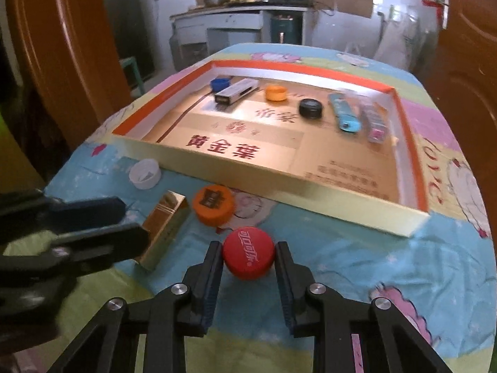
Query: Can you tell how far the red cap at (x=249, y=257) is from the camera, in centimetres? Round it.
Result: 11 cm
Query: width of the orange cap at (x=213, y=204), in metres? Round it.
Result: 0.03 m
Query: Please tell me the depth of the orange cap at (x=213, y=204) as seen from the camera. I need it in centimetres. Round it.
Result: 15 cm
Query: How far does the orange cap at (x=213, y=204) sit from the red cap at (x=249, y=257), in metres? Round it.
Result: 0.05 m
